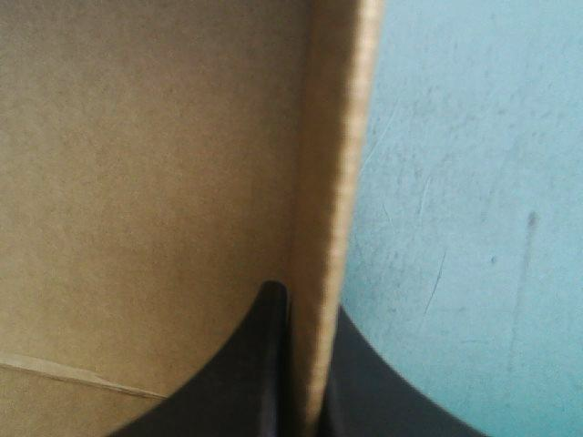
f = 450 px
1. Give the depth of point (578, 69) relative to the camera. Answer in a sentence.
Measured from the camera, point (578, 69) is 0.312 meters away.
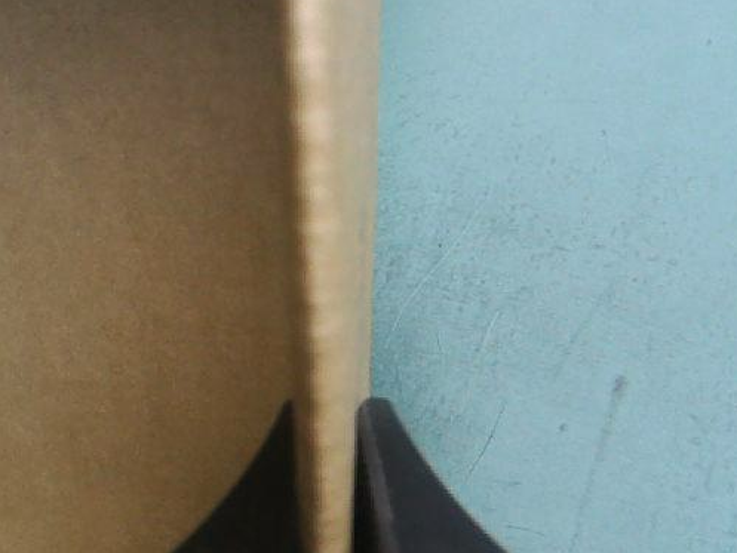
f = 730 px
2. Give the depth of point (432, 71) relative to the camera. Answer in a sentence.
Measured from the camera, point (432, 71) is 0.448 meters away.
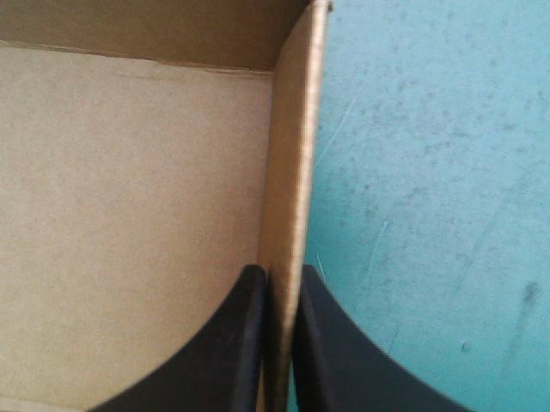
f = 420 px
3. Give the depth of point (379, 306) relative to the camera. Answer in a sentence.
Measured from the camera, point (379, 306) is 0.195 meters away.
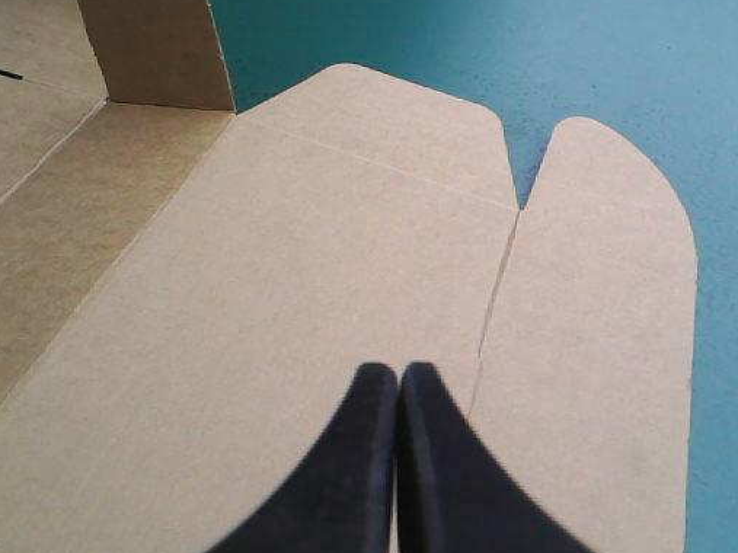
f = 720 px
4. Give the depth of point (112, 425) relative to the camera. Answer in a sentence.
Measured from the camera, point (112, 425) is 0.292 meters away.
